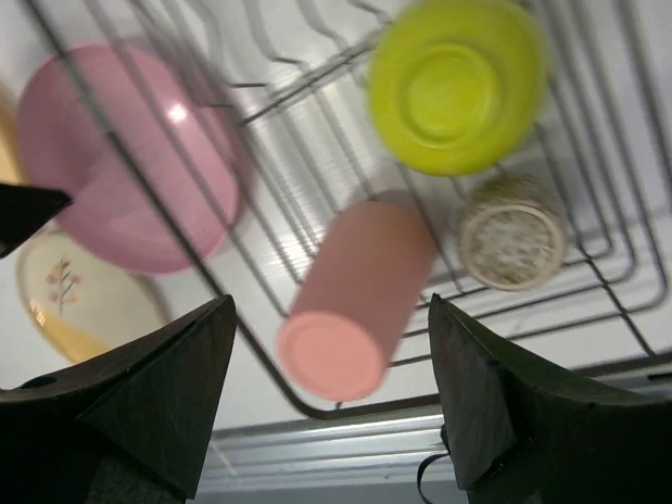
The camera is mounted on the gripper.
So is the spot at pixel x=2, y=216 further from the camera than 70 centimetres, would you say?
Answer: Nope.
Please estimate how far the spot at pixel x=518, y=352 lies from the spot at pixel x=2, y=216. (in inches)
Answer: 16.0 inches or so.
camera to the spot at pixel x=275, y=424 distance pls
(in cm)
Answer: That's 50.0 centimetres.
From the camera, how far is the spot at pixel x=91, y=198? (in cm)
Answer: Roughly 42.5 centimetres from the viewpoint.
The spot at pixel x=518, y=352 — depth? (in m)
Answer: Its depth is about 0.094 metres.
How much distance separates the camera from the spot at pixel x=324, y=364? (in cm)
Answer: Roughly 22.6 centimetres from the viewpoint.
